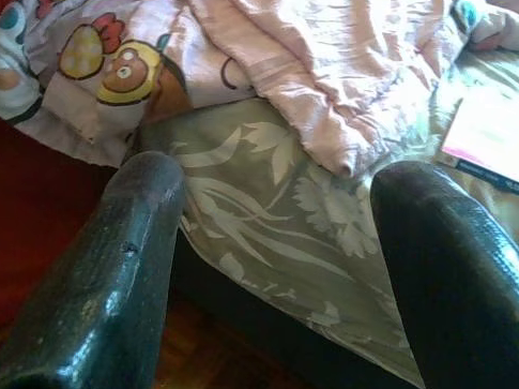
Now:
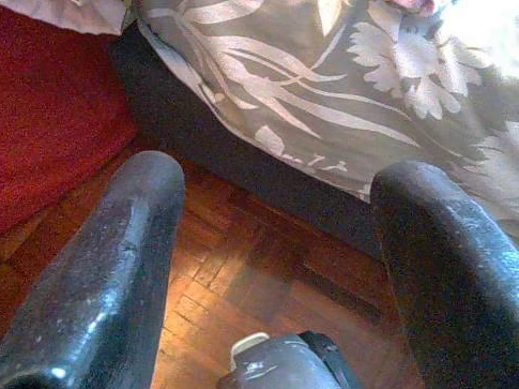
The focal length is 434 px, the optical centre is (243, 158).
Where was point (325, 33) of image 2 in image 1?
[276, 183]
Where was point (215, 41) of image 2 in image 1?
[194, 181]
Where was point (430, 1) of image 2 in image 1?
[347, 168]
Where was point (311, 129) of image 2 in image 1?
[265, 259]
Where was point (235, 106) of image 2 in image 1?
[205, 235]
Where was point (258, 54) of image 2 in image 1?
[226, 194]
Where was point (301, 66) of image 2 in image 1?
[258, 207]
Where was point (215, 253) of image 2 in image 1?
[177, 379]
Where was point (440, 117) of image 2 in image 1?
[362, 256]
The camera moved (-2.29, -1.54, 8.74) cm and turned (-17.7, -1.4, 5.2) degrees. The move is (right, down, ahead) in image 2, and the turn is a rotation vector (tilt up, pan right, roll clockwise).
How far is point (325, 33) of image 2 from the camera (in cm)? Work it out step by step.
Match in image 1: (276, 183)
Lens distortion: small
Without the rotation = (276, 183) rotated by (17.7, 1.4, -5.2) degrees = (284, 43)
Parallax in x = 284 − 325 = -41 px
Pixels from centre = 284 − 243 = 41 px
Depth = (focal length × move right − pixels from centre × move ahead) ÷ parallax = (434 × (-2.29) − 41 × 8.74) ÷ (-41) = (-993.86 − 358.34) ÷ (-41) = -1352.2 ÷ (-41) = 33.0 cm
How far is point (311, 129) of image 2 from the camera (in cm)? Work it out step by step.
Match in image 1: (265, 259)
Lens distortion: small
Without the rotation = (265, 259) rotated by (17.7, 1.4, -5.2) degrees = (278, 120)
Parallax in x = 278 − 311 = -33 px
Pixels from centre = 278 − 243 = 35 px
Depth = (focal length × move right − pixels from centre × move ahead) ÷ parallax = (434 × (-2.29) − 35 × 8.74) ÷ (-33) = (-993.86 − 305.9) ÷ (-33) = -1299.76 ÷ (-33) = 39.4 cm
